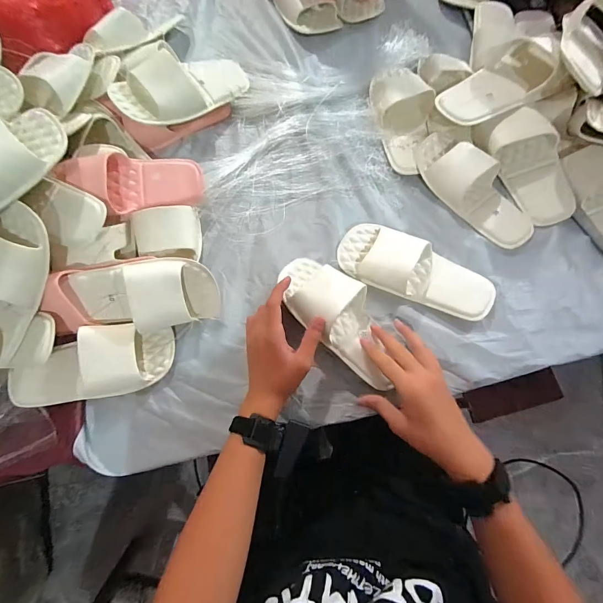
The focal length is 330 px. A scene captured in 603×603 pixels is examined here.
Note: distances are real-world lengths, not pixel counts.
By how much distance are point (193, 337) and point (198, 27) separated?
663 millimetres

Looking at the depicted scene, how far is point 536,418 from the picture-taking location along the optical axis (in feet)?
3.503

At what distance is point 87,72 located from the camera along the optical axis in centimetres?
52.1

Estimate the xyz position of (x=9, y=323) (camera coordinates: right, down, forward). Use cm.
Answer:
(-39.7, 3.0, 44.5)

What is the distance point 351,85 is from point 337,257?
1.180 ft

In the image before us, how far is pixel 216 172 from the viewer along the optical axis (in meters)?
0.588

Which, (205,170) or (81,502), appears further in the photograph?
(81,502)

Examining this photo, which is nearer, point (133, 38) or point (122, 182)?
point (122, 182)

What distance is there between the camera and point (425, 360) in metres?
0.418

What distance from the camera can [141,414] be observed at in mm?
471

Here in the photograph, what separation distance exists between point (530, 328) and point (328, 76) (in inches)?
22.68

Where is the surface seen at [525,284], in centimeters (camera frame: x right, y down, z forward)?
(34.7, -2.6, 50.8)

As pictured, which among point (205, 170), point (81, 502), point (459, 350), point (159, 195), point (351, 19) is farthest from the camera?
point (81, 502)

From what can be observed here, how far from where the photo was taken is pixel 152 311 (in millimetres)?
465

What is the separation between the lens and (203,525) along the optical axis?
1.151 feet

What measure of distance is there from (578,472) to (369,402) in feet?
3.421

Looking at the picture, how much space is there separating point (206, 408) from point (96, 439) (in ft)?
0.545

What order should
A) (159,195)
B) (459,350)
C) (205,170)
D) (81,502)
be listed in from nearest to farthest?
(459,350), (159,195), (205,170), (81,502)

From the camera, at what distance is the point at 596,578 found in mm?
942

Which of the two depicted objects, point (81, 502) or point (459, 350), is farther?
point (81, 502)

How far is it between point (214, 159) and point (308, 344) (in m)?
0.395

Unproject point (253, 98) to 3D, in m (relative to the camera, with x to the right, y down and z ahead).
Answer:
(-0.089, -0.378, 0.611)

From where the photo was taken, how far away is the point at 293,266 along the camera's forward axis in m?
0.506
